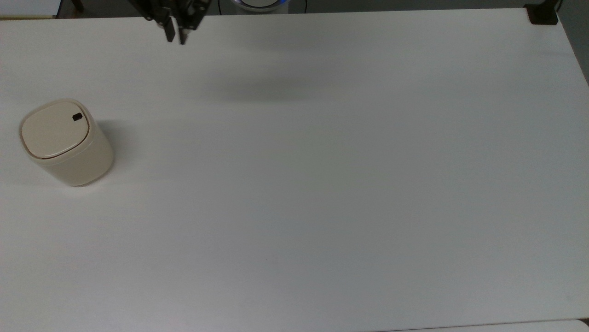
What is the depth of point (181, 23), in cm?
63.2
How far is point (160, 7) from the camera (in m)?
0.614
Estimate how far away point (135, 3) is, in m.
0.615
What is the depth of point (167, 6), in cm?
60.8
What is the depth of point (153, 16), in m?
0.638
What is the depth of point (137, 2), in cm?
61.2
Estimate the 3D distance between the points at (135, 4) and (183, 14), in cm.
7.1
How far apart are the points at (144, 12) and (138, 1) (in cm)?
1.9
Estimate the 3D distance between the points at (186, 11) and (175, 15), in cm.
2.9
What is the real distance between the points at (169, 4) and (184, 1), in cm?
2.3
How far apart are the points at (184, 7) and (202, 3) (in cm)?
4.8
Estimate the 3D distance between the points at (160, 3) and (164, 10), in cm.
3.7
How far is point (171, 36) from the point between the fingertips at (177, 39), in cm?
1.1
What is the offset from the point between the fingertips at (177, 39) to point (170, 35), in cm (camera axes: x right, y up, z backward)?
-1.0, 0.3, 1.1
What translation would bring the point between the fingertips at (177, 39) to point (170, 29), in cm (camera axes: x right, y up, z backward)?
-0.8, 1.1, 1.6
